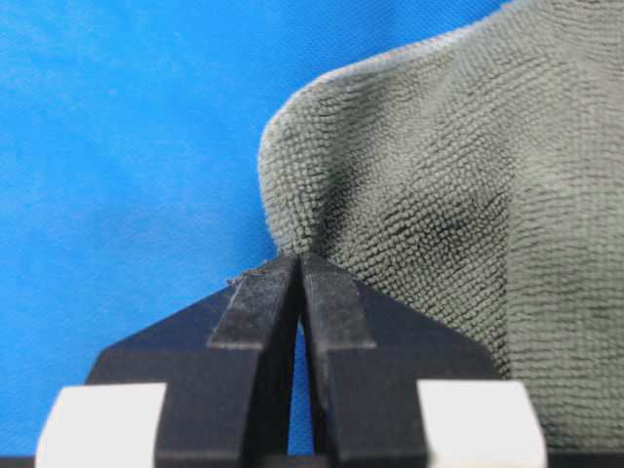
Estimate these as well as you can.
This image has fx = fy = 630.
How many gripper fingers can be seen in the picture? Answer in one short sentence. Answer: There are two gripper fingers visible.
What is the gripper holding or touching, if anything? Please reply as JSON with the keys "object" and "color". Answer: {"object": "cloth", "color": "greyish green"}
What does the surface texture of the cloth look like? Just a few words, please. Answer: Nubby, like terry cloth
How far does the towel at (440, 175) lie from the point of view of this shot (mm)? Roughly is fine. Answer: 173 mm
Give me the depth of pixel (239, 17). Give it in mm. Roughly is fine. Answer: 198 mm
